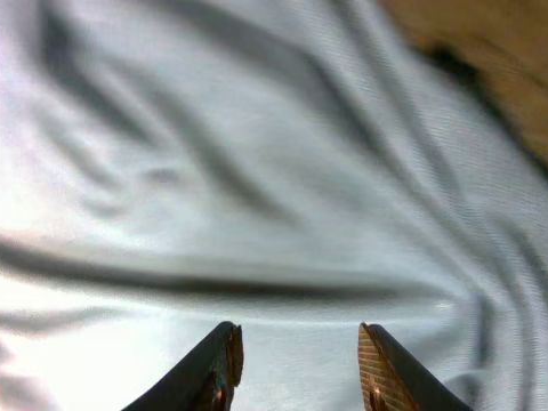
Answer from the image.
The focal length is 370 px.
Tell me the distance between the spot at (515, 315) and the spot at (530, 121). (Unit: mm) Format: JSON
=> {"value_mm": 69}
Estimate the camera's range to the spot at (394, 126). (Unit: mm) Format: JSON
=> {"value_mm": 134}
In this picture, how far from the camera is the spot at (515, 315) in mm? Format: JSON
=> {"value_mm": 127}
